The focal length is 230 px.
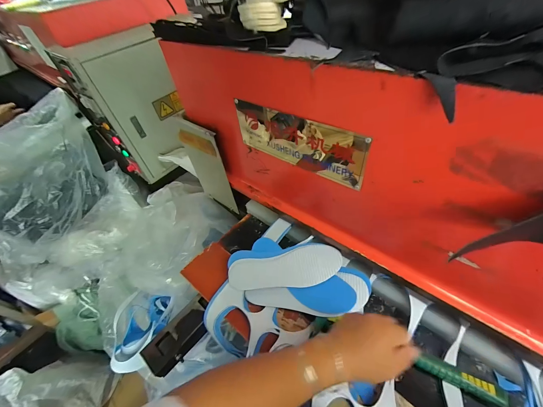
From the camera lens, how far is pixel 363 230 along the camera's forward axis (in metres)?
0.462

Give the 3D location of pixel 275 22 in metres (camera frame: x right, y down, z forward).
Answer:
(0.006, -0.291, 0.373)

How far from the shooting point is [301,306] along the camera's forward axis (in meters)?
0.469

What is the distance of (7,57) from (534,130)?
295.9cm

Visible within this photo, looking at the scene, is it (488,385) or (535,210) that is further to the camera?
(488,385)

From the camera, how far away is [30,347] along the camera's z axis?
101.7 centimetres

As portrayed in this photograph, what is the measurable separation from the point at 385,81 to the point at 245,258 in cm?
42.0

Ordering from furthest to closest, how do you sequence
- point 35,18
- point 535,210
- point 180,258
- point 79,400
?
point 79,400, point 35,18, point 180,258, point 535,210

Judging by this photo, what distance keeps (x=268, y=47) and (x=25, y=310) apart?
4.320 ft

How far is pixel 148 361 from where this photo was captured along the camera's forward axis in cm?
46.9

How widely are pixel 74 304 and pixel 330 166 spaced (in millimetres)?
1150

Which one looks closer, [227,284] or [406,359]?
[406,359]

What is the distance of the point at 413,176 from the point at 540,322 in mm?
358

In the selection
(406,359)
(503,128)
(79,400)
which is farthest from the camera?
(79,400)

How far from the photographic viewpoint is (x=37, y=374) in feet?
2.715

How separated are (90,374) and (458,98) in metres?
1.565

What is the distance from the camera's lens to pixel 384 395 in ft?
1.159

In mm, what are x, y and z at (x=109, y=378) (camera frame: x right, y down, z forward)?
(-787, 851, 1132)

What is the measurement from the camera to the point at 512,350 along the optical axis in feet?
1.246

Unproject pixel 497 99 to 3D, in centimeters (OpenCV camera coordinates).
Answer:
(20.9, -9.6, 21.5)

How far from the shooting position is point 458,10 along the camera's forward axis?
0.248 metres

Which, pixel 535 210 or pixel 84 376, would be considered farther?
pixel 84 376

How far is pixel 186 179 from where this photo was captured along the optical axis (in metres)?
1.198
